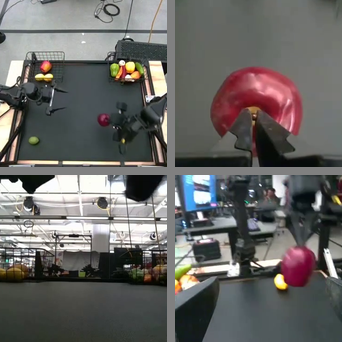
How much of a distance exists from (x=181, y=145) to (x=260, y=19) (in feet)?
1.126

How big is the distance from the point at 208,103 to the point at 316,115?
0.731 feet

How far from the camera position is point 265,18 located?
0.452 meters

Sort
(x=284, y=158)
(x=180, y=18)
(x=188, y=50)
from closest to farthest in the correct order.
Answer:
(x=284, y=158)
(x=188, y=50)
(x=180, y=18)

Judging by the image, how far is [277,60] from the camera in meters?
0.406

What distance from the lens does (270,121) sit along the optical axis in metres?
0.087

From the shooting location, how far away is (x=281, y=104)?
10.9 centimetres

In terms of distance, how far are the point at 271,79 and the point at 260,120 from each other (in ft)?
0.125

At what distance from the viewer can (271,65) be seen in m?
0.398

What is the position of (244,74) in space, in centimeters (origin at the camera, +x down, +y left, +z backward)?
(-0.7, 1.0, -12.1)

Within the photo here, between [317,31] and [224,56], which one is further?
[317,31]

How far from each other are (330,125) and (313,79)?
105 mm

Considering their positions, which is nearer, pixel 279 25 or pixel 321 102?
pixel 321 102

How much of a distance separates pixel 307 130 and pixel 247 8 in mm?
329

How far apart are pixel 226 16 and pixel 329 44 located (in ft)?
0.877

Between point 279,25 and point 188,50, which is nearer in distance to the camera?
point 188,50

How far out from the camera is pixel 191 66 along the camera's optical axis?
0.360 m

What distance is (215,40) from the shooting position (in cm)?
39.7

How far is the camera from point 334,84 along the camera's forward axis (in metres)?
0.409

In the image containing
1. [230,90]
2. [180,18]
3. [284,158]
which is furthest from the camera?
[180,18]

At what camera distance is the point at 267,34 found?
43.2cm

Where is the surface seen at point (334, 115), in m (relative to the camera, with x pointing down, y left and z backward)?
(0.067, -0.158, -0.378)

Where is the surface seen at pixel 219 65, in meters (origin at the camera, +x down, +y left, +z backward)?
(-0.040, 0.086, -0.374)
